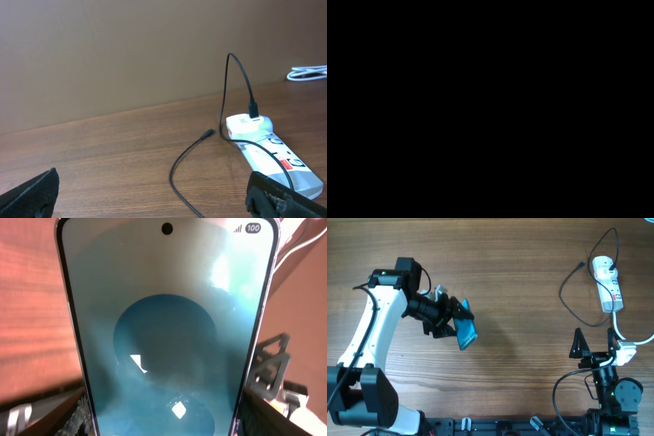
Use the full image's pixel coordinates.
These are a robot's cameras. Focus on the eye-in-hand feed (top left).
In this image, how far are the gripper's fingertips from the socket at 257,158?
Approximately 270 mm
